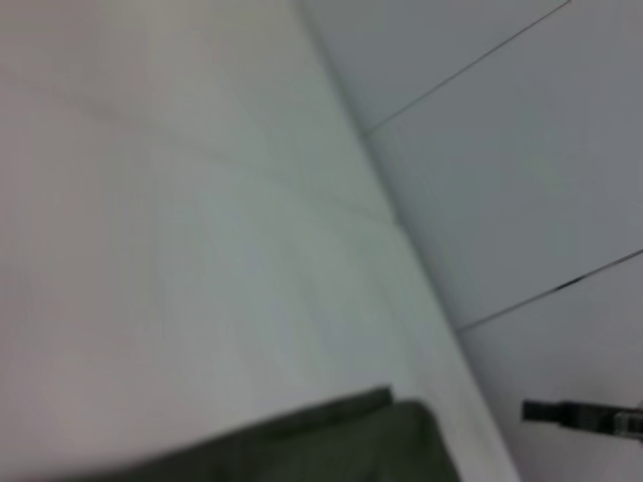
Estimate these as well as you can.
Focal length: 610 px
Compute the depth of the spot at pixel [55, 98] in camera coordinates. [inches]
approximately 18.2 in
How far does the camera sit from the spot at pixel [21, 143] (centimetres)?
approximately 40.7 cm
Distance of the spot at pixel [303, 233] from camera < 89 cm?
yes
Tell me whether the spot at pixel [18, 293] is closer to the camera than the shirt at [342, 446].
yes
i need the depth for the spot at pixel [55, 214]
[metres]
approximately 0.399 m
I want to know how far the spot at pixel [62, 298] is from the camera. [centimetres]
approximately 36.7 cm
